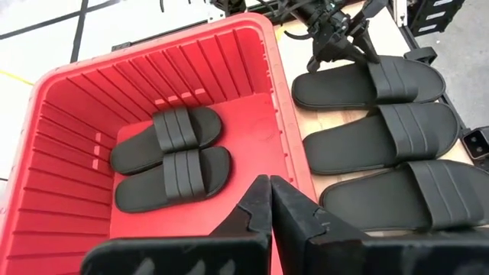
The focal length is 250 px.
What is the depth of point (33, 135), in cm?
40.6
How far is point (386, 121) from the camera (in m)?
0.42
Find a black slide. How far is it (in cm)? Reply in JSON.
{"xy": [186, 129], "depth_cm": 51.8}
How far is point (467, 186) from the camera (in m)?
0.37
